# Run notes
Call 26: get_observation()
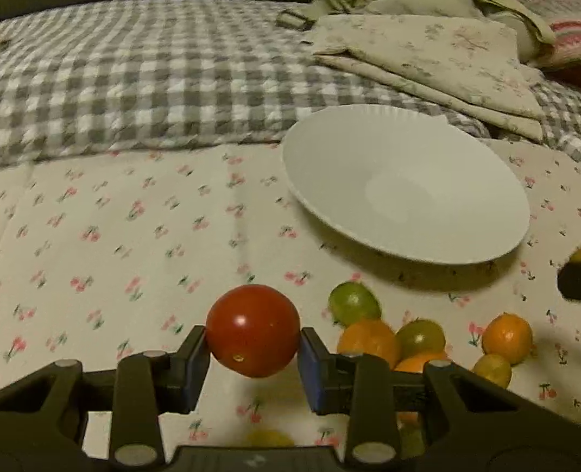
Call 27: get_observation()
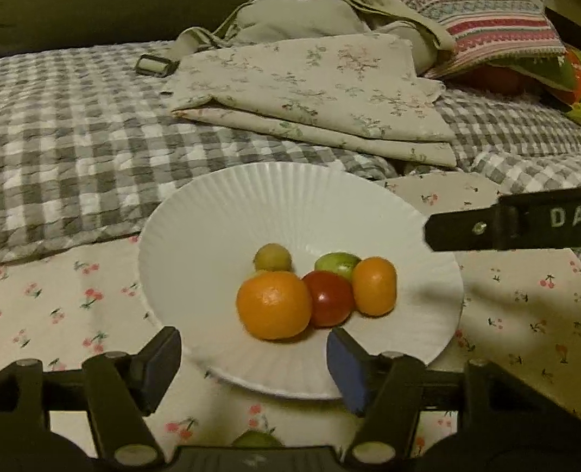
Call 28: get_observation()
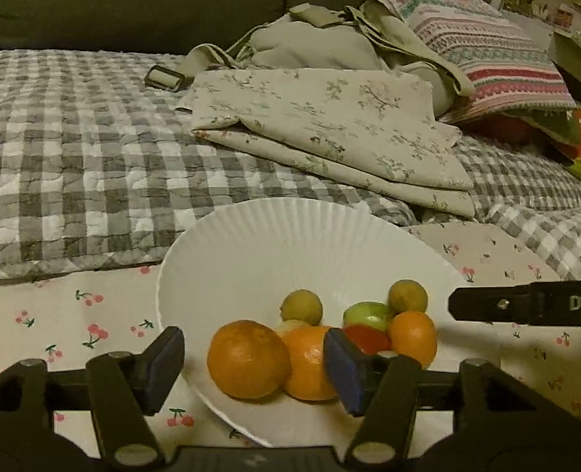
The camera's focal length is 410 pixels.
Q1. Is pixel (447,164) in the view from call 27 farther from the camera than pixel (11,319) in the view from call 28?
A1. yes

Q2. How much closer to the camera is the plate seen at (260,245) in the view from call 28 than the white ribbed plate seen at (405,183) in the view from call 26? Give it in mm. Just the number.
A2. 80

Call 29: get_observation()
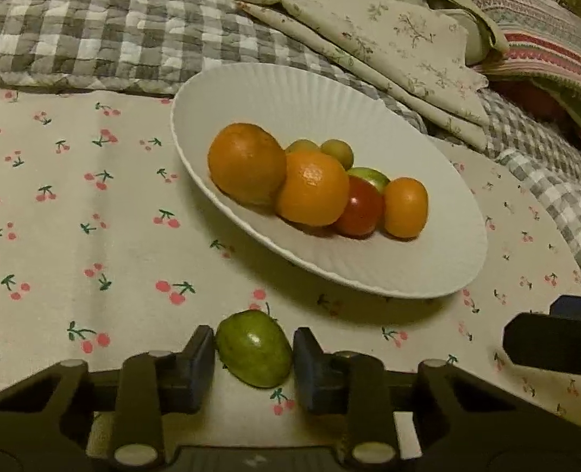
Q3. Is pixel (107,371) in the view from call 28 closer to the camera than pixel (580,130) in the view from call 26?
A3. yes

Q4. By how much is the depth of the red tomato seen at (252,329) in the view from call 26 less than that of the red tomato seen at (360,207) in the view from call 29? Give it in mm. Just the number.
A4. 93

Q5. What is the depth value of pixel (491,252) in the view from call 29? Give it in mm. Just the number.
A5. 306

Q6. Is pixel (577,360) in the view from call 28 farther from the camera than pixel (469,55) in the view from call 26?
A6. no

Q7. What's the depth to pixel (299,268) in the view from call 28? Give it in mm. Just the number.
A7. 290

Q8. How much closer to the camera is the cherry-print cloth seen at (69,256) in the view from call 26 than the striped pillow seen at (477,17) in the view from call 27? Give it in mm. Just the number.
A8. 242

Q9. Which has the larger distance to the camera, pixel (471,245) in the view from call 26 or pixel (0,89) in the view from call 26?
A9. pixel (0,89) in the view from call 26

